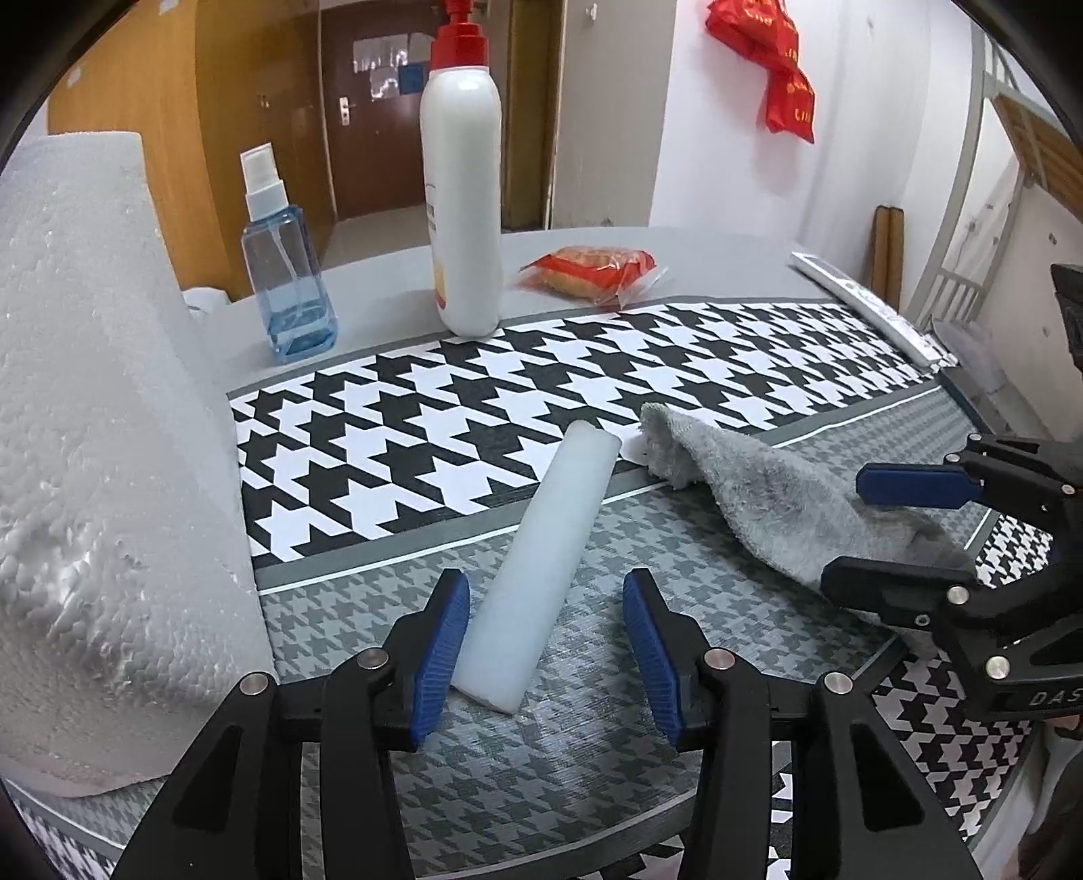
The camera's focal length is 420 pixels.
Facing the lens head-on, would the blue spray bottle at column 279, row 258 be off to your left or right?
Right

If someone pokes the right side of the blue spray bottle at column 279, row 258 from the camera's perspective, does it slide farther or closer with respect to the white translucent foam bar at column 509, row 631?
Farther

Sorting items by how far they are from the camera, farthest first, does the blue spray bottle at column 279, row 258 come after the white translucent foam bar?
No

With y measured upward from the image's bottom edge, which of the blue spray bottle at column 279, row 258 or the white translucent foam bar comes first when sorting by y descending?
The blue spray bottle

If the camera's near clipping plane were pushed steadily outward, which of the white translucent foam bar or the blue spray bottle at column 279, row 258 would get clipped first?
The white translucent foam bar

